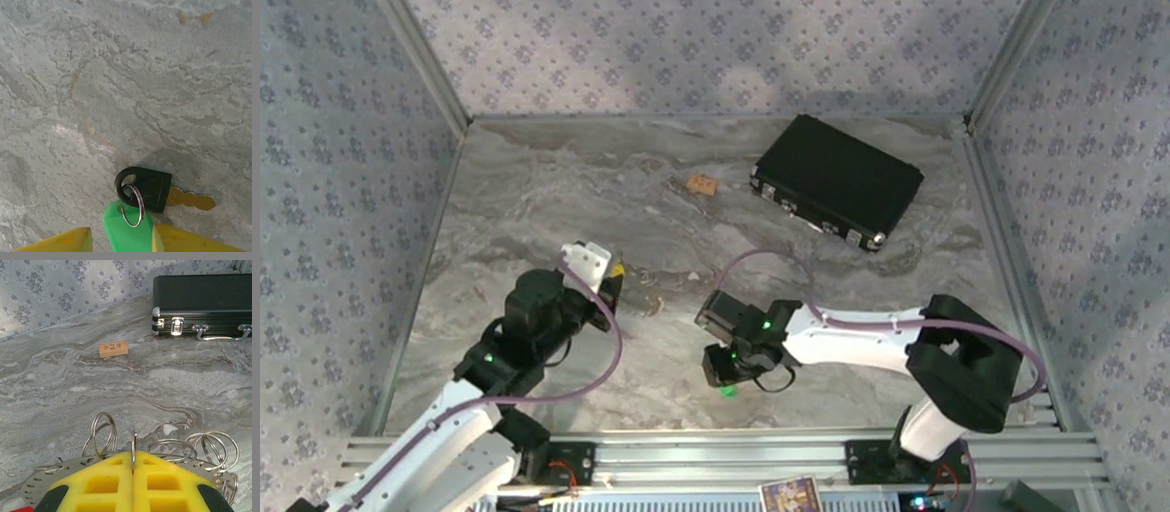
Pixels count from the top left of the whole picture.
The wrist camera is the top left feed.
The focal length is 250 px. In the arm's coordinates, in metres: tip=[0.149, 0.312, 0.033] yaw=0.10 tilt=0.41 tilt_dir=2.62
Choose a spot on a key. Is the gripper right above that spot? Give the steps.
Key: at (152, 189)
Going straight down, the gripper lands at: (134, 217)
Gap right in the image ≈ 0.008 m
Gap up in the image ≈ 0.014 m
Image right, in the arm's axes = (cos(yaw), sin(yaw)) = (cos(0.10), sin(0.10)) = (0.995, 0.100)
Image up, in the arm's axes = (-sin(yaw), cos(yaw)) = (-0.100, 0.995)
Move = gap right · image right + gap up · image up = 0.008 · (0.995, 0.100) + 0.014 · (-0.100, 0.995) = (0.007, 0.015) m
Goal = tip + move = (0.149, 0.312) + (0.007, 0.015) = (0.156, 0.327) m
Distance to move = √(0.007² + 0.015²) = 0.017 m
Lined up (within 0.02 m)? 0.017 < 0.02, so yes
